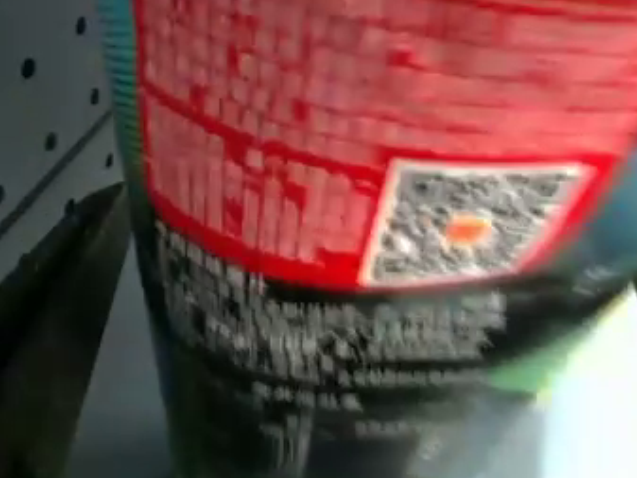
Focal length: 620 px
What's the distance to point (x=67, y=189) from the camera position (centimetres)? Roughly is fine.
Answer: 18cm
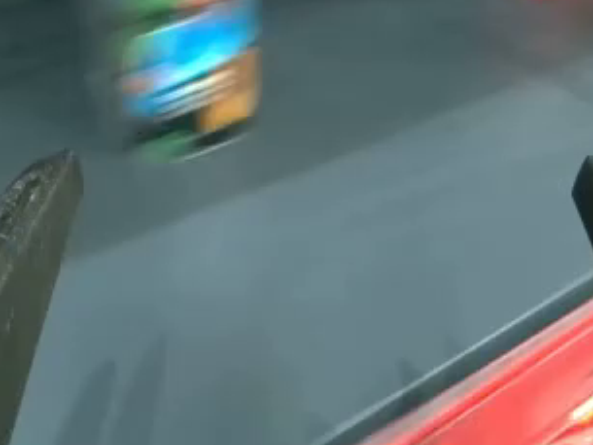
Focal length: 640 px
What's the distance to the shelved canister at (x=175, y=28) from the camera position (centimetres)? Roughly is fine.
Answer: 27cm
